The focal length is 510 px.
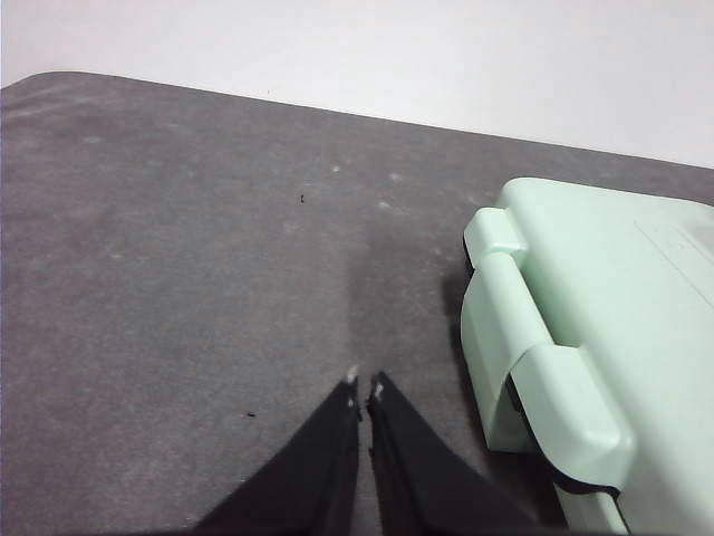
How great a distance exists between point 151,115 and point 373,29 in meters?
0.287

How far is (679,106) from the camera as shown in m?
0.697

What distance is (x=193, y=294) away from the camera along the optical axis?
325 mm

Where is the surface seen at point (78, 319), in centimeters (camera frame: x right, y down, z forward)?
(-16.3, 2.9, 29.0)

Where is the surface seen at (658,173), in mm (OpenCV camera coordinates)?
(393, -127, 682)

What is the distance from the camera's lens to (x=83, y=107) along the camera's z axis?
0.562 m

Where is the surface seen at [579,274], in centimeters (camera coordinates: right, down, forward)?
(10.3, 0.3, 24.5)

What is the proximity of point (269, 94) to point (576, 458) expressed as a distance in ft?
2.031

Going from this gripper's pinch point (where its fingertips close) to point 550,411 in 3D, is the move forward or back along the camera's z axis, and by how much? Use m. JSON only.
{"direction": "forward", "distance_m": 0.067}

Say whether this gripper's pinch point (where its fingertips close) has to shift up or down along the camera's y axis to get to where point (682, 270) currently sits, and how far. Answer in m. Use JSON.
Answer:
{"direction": "up", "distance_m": 0.028}

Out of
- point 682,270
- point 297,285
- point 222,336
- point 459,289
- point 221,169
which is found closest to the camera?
point 682,270

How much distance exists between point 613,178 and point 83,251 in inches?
23.31

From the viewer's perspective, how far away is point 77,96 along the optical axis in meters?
0.587

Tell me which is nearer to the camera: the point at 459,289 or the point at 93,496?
the point at 93,496

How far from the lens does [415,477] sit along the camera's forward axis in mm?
77

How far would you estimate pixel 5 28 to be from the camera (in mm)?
624

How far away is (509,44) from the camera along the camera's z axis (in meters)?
0.647

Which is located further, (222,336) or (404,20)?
(404,20)

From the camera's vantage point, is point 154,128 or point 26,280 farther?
point 154,128

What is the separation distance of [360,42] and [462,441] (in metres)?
0.539

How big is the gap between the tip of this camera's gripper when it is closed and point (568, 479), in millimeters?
104

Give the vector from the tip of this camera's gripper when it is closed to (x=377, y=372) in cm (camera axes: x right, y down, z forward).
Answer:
(0.6, 3.0, 16.8)

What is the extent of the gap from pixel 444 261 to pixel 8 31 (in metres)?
0.625

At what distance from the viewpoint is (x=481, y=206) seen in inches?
20.05

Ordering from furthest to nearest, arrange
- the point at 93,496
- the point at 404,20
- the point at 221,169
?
the point at 404,20, the point at 221,169, the point at 93,496

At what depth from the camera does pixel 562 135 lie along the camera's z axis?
0.723 m

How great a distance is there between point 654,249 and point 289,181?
1.048 ft
